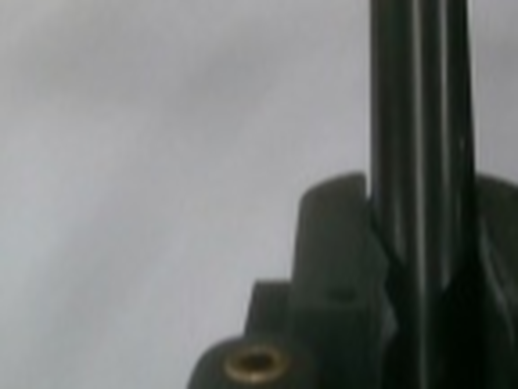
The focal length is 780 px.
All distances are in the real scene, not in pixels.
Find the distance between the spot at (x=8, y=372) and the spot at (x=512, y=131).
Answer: About 189 mm.
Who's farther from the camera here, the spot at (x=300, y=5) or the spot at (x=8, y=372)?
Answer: The spot at (x=300, y=5).
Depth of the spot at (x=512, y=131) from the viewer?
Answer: About 283 mm.
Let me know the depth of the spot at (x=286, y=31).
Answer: About 320 mm.
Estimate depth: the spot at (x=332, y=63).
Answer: About 306 mm.
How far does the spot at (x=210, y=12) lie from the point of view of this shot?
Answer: About 324 mm.
